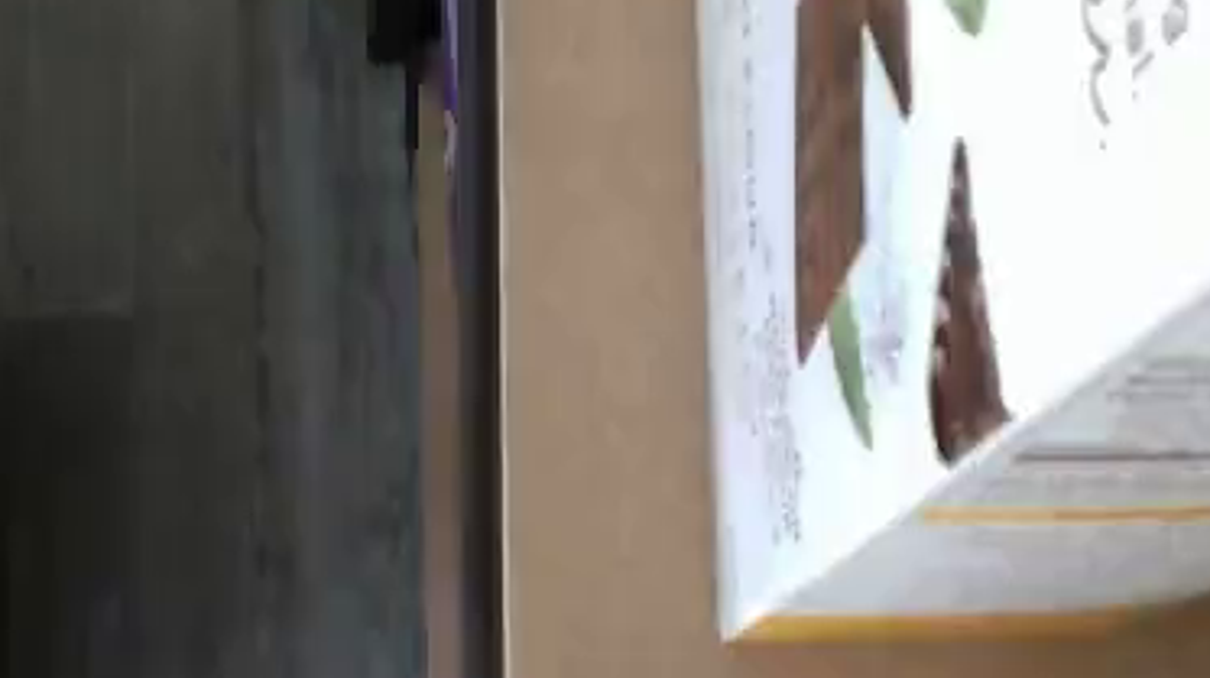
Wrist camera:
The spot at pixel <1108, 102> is 15 centimetres above the shelf.
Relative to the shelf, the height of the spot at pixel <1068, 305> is 14 centimetres.
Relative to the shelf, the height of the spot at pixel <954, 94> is 13 centimetres.
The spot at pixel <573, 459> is 0 centimetres above the shelf.
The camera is 26 centimetres above the shelf.
